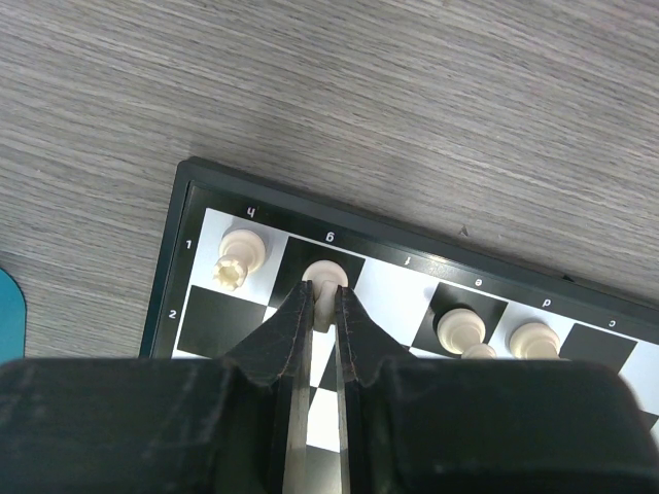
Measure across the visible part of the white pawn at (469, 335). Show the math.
Actual span ≈ 1.8 cm
Edge pixels: (443, 346), (485, 329)
Span in pixels = √((485 − 443)² + (346 − 329)²) = 45 px
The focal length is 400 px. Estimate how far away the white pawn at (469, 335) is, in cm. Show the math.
Depth = focal length × actual span / span in pixels = 400 × 1.8 / 45 = 16.0 cm
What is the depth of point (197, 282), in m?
0.161
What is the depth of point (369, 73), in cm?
15.4
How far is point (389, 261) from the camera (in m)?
0.159
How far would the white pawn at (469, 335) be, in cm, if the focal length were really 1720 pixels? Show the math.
Depth = focal length × actual span / span in pixels = 1720 × 1.8 / 45 = 68.8 cm
